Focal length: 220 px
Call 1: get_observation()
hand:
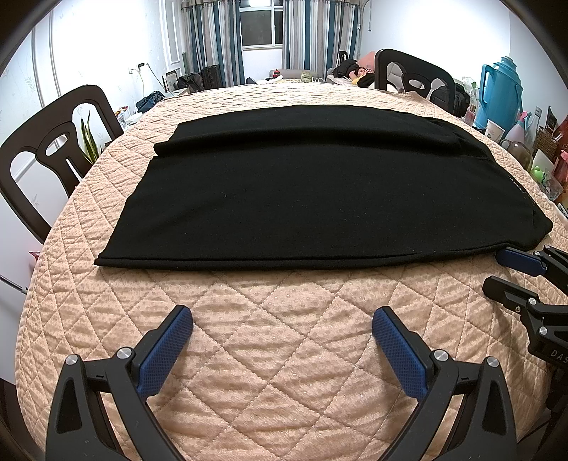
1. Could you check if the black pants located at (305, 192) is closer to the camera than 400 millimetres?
Yes.
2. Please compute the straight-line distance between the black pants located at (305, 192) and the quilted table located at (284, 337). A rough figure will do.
114 millimetres.
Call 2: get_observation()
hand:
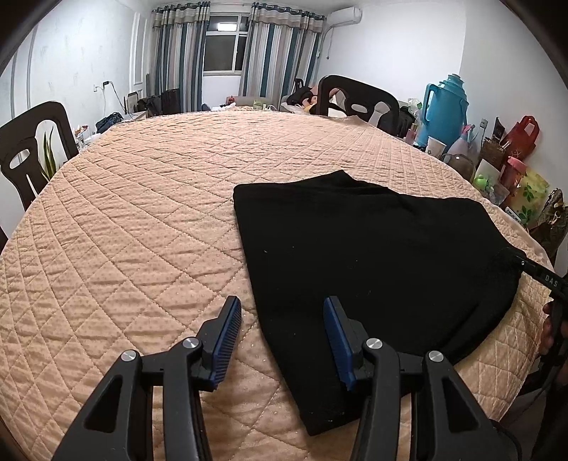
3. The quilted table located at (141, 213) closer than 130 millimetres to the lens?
No.
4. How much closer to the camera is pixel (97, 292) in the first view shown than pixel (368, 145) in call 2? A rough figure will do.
344 millimetres.
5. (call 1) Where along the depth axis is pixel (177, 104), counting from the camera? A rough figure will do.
414 millimetres.
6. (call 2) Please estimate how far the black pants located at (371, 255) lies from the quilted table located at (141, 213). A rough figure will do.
213 millimetres.
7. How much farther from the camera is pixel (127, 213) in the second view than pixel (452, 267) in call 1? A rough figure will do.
49 millimetres.
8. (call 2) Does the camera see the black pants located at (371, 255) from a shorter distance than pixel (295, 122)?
Yes.
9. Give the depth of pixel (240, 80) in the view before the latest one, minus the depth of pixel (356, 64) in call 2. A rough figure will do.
723 millimetres.
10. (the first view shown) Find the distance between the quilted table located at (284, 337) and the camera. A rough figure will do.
106 millimetres.
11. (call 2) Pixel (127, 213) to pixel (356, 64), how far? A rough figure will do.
3854 millimetres.
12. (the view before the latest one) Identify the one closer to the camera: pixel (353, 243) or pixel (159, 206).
Pixel (353, 243).
